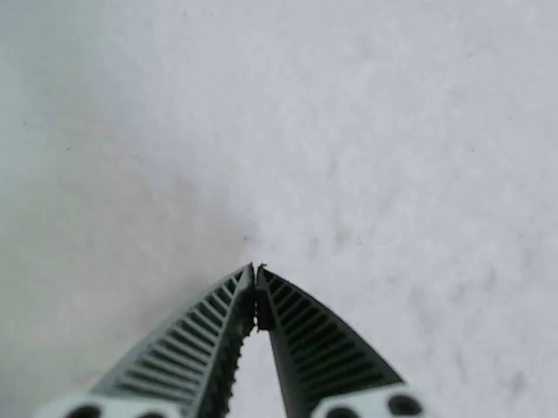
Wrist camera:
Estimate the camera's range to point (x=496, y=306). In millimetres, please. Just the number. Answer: 139
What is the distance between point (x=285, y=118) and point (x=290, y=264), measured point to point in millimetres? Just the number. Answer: 52
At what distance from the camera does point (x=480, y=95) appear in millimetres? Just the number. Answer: 140
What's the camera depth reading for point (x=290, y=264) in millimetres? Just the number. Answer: 140
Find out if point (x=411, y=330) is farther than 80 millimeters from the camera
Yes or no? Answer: Yes.
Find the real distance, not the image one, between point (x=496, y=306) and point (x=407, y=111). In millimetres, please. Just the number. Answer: 76
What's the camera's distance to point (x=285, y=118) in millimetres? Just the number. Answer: 141
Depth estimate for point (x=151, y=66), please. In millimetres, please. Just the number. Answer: 141
